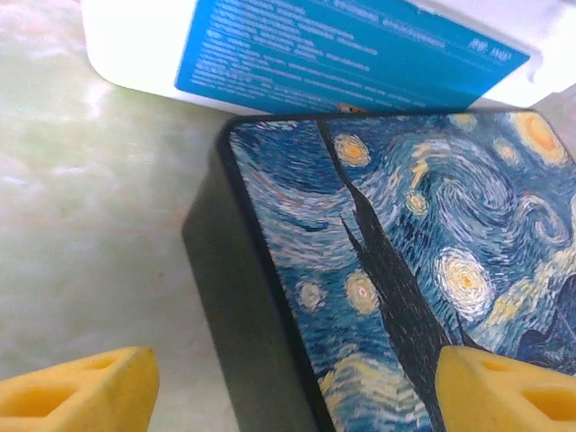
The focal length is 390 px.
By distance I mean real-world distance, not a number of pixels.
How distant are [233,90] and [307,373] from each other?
17.0cm

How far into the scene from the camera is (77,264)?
0.595 ft

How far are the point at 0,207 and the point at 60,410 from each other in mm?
154

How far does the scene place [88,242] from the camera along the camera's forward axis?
0.616ft

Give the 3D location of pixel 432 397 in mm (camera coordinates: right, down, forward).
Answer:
(49, 62, 130)

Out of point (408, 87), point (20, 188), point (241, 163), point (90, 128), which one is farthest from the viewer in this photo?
point (408, 87)

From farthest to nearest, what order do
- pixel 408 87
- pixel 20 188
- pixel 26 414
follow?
pixel 408 87 > pixel 20 188 > pixel 26 414

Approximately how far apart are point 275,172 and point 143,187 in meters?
0.099

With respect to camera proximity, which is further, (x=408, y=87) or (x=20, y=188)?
(x=408, y=87)

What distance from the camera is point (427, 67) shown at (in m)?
0.219

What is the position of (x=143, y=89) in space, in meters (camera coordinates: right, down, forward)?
(-0.085, -0.075, 0.229)

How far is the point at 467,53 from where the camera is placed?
20.9 cm

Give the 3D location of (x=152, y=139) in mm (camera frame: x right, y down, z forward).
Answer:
(-79, -44, 226)

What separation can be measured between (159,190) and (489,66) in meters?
0.199

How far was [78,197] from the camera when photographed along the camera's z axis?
195mm

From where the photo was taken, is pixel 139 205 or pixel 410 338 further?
pixel 139 205

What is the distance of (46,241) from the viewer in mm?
180

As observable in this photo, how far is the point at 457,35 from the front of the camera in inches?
7.80

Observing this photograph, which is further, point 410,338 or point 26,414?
point 410,338

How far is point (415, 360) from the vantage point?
13.3cm

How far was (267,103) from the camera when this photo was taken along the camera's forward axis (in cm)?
24.1

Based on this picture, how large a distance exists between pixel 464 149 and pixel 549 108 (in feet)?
1.225

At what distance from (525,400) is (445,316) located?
8.6 cm
